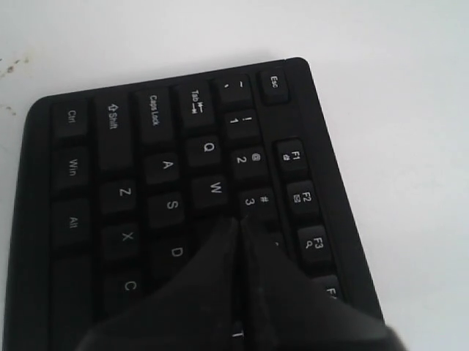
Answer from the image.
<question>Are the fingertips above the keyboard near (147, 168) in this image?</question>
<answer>No.</answer>
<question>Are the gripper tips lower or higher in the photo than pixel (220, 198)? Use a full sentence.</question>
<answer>The gripper tips are lower in the photo.</answer>
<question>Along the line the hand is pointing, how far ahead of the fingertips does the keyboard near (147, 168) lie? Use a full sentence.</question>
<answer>The axial distance from the jaws to the keyboard is 4.6cm.</answer>
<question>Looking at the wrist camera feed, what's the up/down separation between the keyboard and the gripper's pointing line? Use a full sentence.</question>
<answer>The up/down move of the end effector in its own frame that lines it up with the keyboard is 1.6cm up.</answer>
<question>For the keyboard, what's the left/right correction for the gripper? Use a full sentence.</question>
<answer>Seen from the wrist camera, the keyboard is offset from the fingertips by 3.9cm left.</answer>
